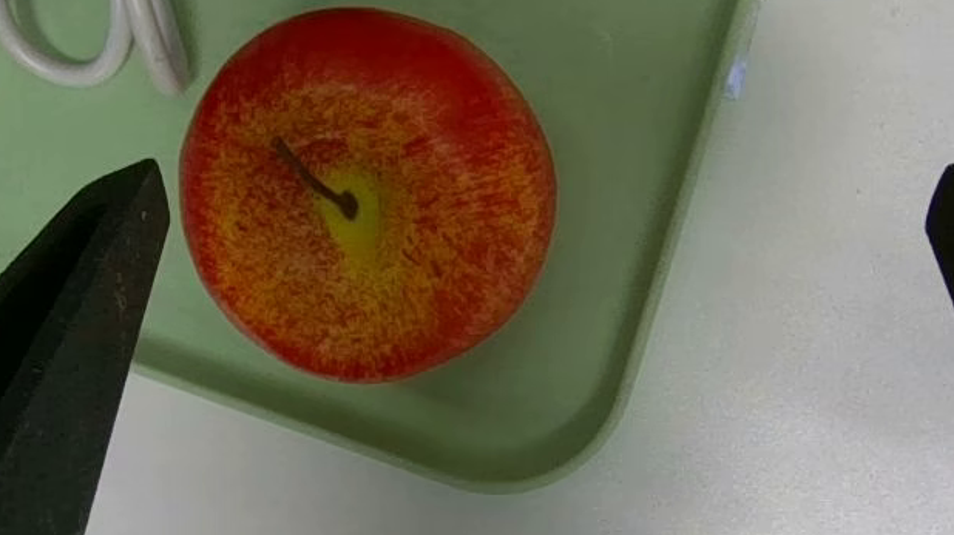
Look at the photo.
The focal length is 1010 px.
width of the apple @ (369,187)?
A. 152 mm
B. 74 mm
B
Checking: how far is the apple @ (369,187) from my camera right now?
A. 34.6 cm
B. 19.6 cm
B
